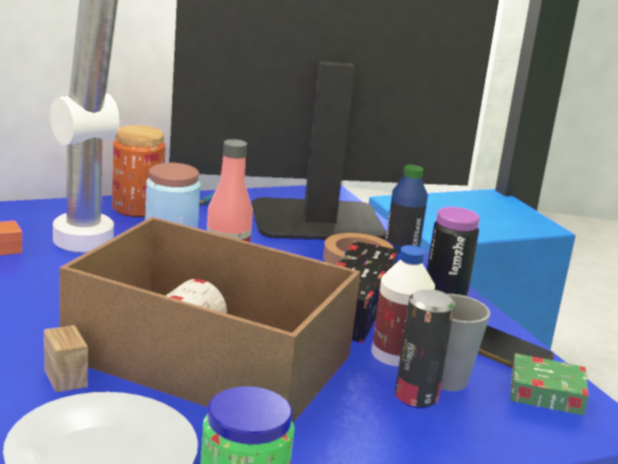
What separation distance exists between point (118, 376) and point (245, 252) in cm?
22.9

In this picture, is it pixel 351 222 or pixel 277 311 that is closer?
pixel 277 311

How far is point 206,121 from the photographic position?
60.97 inches

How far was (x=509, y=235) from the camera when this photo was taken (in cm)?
237.3

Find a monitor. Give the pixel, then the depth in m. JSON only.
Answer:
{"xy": [330, 98], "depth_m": 1.538}

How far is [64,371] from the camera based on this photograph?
107.1cm

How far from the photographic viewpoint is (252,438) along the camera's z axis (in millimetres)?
874

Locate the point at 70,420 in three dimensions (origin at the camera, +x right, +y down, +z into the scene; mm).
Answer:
(-255, 201, 1014)

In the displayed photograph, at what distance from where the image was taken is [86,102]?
135.7 centimetres

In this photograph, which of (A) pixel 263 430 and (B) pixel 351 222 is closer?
(A) pixel 263 430

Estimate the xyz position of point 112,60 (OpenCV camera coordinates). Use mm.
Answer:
(-327, -285, 1585)

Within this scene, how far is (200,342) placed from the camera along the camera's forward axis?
1056mm

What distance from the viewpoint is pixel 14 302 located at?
4.162 feet

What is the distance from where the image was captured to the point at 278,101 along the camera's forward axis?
1.554 meters

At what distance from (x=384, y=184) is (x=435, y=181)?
2.649m

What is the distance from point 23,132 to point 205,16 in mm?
364

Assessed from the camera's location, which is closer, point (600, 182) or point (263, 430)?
point (263, 430)

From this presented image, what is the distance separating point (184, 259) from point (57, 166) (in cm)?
45.9

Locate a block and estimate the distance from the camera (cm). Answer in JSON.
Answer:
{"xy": [66, 359], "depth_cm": 106.6}
